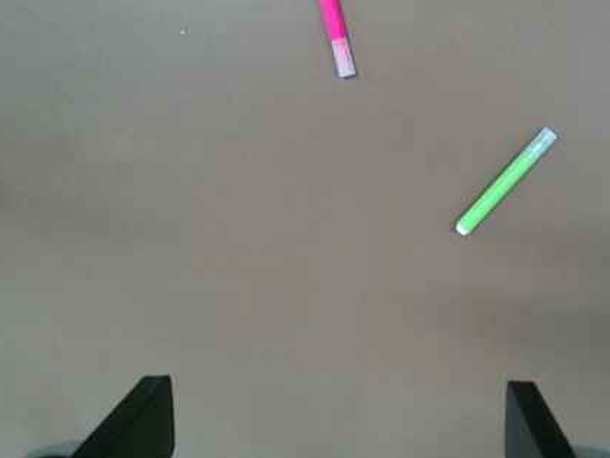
[request] how far left right up down to get on the magenta pen located at [326, 2]
Roughly is fine.
[reply] Correction is 4 centimeters left and 19 centimeters up.
[request] Give the horizontal offset in the image from the fingertips to the green pen located at [505, 180]. Roughly is fine.
[reply] Something like 13 centimeters right.
[request] I want to point straight at the green pen located at [505, 180]. In my camera view, up or down?
[reply] Direction: up.
[request] How far does the hand need to go straight ahead to be even with the magenta pen located at [326, 2]? Roughly is fine.
[reply] 39 centimeters in the pointing direction.
